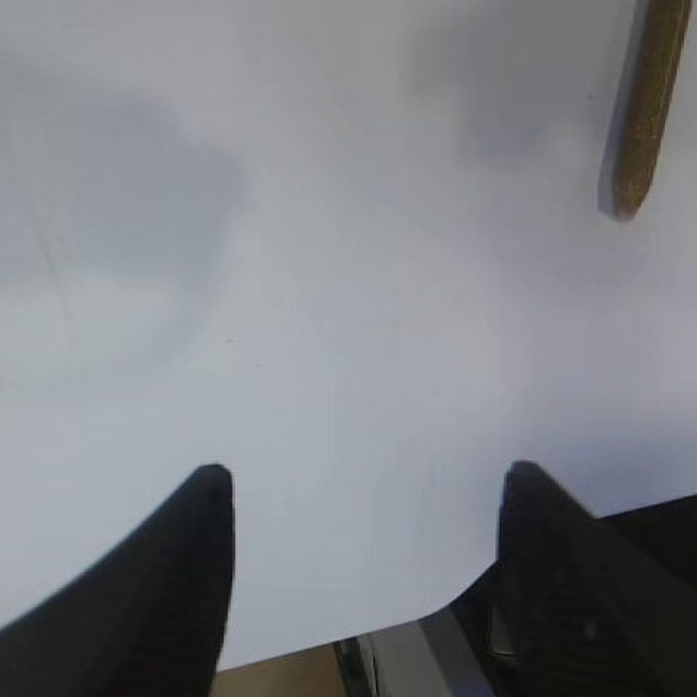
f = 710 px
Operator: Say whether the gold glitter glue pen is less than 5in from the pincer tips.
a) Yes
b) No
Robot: b
